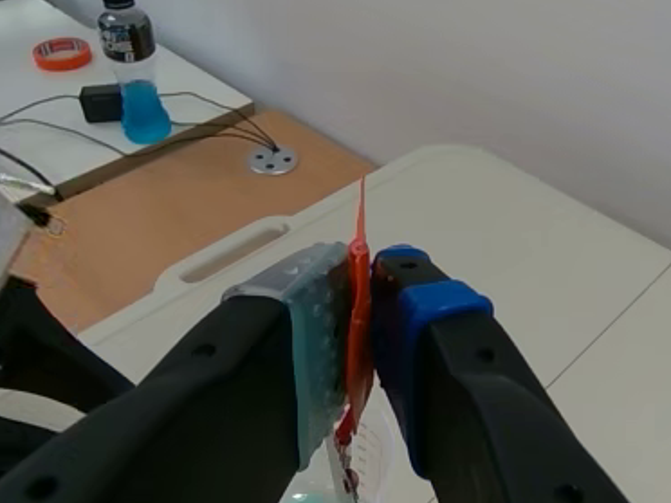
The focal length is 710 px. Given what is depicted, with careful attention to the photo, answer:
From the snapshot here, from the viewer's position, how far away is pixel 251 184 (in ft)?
3.480

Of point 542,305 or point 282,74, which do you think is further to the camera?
point 282,74

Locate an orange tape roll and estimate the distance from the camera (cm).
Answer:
[62,53], 133.2 cm

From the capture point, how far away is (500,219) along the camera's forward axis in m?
0.637

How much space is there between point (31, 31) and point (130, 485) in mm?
1521

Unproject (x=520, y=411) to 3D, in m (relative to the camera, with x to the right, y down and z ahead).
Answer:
(0.020, 0.018, 0.076)

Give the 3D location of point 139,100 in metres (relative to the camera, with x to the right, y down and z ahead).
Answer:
(-0.289, -0.227, 1.105)

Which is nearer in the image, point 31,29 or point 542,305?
point 542,305

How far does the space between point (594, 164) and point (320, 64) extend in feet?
1.533

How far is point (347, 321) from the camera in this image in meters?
0.124

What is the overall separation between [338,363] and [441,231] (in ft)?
1.682

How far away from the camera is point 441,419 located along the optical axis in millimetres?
93

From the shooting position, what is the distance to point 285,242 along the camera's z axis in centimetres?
61.6

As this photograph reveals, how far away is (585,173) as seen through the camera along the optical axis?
0.781 meters

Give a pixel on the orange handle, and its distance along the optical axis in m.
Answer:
[359,301], 0.125 m

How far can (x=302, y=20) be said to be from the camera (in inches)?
41.30

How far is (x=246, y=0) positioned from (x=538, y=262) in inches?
29.10

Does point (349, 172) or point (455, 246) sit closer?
point (455, 246)

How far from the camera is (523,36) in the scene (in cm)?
75.8
